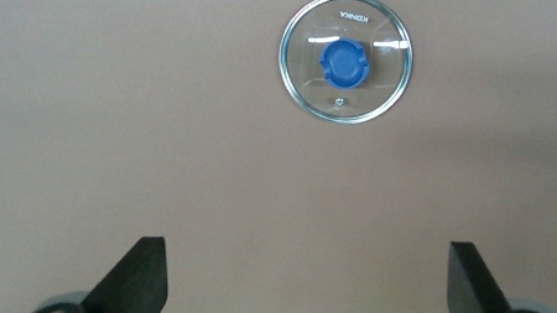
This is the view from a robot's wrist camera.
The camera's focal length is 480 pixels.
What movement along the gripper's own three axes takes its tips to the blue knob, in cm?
The move is 1.6 centimeters right, 5.8 centimeters up and 42.0 centimeters forward.

